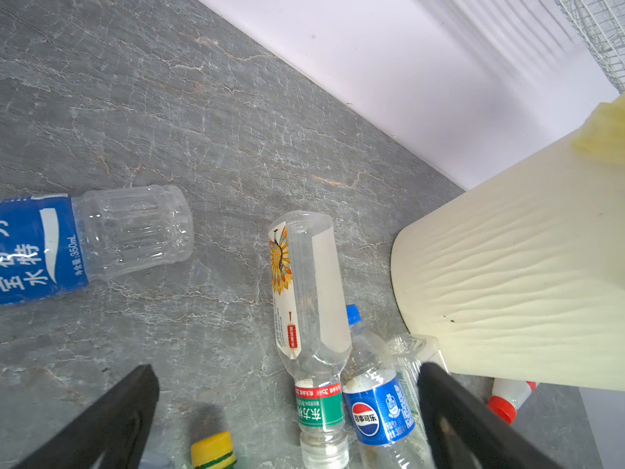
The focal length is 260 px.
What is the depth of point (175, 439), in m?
0.20
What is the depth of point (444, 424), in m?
0.07
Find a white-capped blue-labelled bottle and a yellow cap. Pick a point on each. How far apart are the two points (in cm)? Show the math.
White-capped blue-labelled bottle: at (27, 248), depth ≈ 15.5 cm
Yellow cap: at (212, 453), depth ≈ 18.7 cm
Offset in the image plane ≈ 17.1 cm
Depth offset = 18.7 - 15.5 = 3.2 cm
Total distance = √(offset in the image plane² + depth offset²) = √(17.1² + 3.2²) = 17.4 cm
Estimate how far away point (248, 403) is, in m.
0.24
